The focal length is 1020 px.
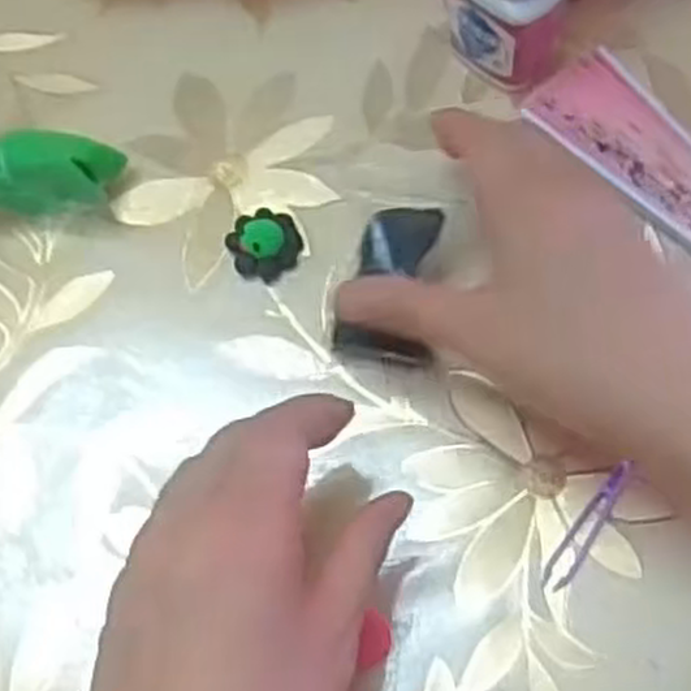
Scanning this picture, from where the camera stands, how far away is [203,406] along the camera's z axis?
0.417 m

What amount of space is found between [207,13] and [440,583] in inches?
11.50

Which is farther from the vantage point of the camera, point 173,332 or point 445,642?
point 173,332

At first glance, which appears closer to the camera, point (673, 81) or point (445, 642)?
point (445, 642)

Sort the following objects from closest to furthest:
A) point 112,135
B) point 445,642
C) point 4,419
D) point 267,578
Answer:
1. point 267,578
2. point 445,642
3. point 4,419
4. point 112,135

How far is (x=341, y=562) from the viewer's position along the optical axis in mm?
314

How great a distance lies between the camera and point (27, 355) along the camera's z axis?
437 mm

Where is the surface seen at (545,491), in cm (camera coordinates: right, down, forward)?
(7.8, 5.7, 39.3)

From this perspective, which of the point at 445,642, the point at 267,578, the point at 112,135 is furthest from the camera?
the point at 112,135

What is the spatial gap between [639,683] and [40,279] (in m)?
0.296

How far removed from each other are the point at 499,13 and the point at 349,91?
0.272ft

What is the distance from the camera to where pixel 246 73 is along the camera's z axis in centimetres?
47.9

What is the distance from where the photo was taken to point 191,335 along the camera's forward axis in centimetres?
43.0

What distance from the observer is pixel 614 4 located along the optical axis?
1.554ft

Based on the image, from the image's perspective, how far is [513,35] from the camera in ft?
1.391

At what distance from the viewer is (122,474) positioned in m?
0.409

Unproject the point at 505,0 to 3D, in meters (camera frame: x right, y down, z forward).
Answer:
(0.066, -0.143, 0.417)

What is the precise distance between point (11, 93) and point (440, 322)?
0.255m

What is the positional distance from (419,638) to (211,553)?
0.409 ft

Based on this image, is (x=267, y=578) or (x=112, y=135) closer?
(x=267, y=578)

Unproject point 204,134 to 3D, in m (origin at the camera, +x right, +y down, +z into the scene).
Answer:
(-0.064, -0.096, 0.470)

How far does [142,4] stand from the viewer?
1.637ft

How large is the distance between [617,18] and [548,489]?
229mm
